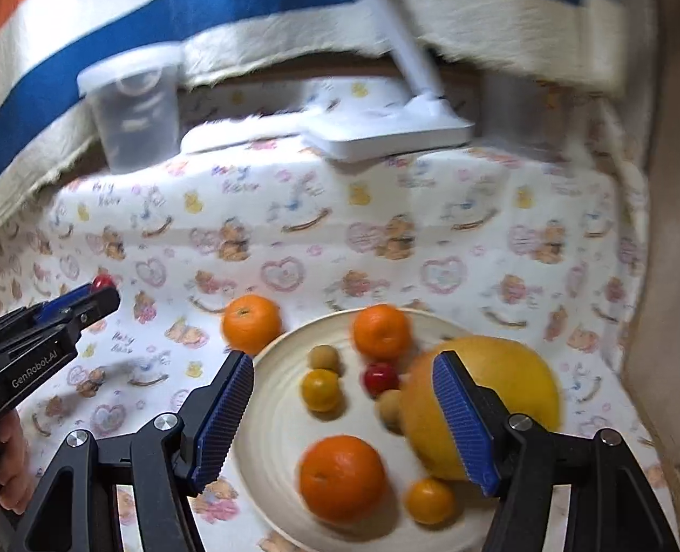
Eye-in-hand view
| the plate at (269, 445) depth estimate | 19 centimeters |
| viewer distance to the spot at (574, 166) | 23 centimeters |
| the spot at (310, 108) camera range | 30 centimeters |
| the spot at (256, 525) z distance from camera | 15 centimeters |
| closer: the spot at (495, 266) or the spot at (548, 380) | the spot at (548, 380) |
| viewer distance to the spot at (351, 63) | 29 centimeters |
